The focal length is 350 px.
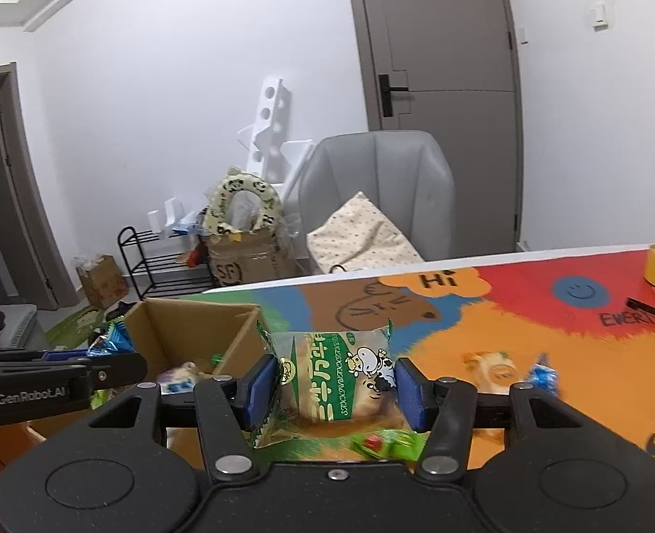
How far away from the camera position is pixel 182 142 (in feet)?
6.258

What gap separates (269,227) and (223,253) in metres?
0.310

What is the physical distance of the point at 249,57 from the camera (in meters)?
1.669

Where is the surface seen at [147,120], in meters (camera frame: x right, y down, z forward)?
(-1.121, -0.915, 1.856)

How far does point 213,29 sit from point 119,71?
0.698 meters

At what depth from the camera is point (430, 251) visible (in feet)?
3.343

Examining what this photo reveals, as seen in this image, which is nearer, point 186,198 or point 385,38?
point 385,38

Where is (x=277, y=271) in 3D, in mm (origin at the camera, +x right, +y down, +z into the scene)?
(-263, 24, 1851)

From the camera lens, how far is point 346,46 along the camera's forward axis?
1.615 metres

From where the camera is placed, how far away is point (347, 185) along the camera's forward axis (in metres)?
1.092

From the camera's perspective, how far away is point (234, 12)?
1.550 m

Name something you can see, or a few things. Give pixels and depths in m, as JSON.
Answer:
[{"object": "box", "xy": [177, 330], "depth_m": 0.364}, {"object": "cushion", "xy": [362, 236], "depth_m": 1.042}, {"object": "mat", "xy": [579, 384], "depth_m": 0.279}]

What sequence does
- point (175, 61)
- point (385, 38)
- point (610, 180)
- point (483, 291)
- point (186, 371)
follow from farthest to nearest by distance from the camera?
point (175, 61) > point (385, 38) > point (610, 180) > point (483, 291) > point (186, 371)

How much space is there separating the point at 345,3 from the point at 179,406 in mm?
2021

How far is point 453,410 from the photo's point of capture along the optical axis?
0.078 m

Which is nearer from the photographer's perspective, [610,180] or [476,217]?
[610,180]

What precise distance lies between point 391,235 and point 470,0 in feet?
4.979

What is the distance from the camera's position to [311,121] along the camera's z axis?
5.952 ft
